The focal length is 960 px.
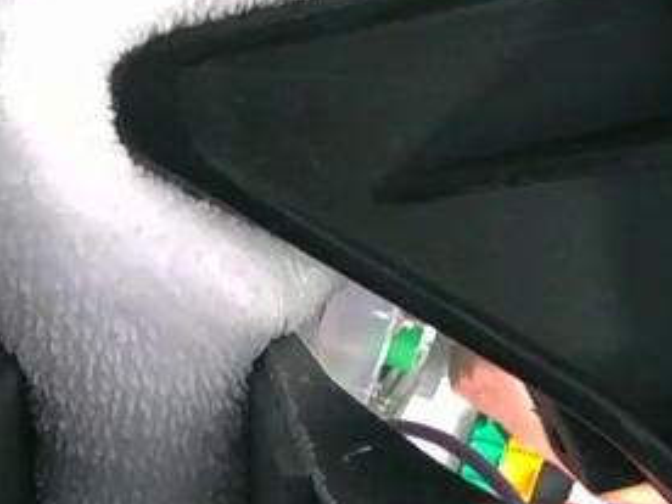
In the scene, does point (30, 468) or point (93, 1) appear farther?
point (30, 468)

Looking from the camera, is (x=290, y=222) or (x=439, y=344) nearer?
(x=290, y=222)

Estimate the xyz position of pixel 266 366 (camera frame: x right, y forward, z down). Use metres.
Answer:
(-0.009, 0.115, 0.014)

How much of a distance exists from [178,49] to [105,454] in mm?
48

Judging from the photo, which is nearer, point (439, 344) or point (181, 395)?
point (181, 395)

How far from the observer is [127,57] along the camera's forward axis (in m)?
0.100

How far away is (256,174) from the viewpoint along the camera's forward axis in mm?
112

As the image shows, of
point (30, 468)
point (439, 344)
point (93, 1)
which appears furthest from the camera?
point (439, 344)

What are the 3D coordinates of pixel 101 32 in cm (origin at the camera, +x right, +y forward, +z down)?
(-2.4, 9.6, -2.3)

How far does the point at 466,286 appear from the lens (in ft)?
0.389

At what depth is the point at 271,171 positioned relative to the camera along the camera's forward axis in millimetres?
112

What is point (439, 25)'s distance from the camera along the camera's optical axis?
11.0 cm

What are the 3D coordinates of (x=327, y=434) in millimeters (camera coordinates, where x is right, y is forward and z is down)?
(-1, 94, 17)

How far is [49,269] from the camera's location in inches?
4.13

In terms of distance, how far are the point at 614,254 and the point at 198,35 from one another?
0.056 m

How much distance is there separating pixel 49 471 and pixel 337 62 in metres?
0.060

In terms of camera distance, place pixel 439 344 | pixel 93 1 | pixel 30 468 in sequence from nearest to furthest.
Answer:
pixel 93 1, pixel 30 468, pixel 439 344

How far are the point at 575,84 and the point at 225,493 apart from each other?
2.50 inches

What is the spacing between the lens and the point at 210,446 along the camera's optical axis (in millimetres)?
114

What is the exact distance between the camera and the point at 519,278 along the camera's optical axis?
0.391 feet

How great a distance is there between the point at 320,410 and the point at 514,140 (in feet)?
0.130

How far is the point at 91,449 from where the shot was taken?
0.111 metres

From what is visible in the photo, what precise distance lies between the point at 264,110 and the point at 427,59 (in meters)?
0.019
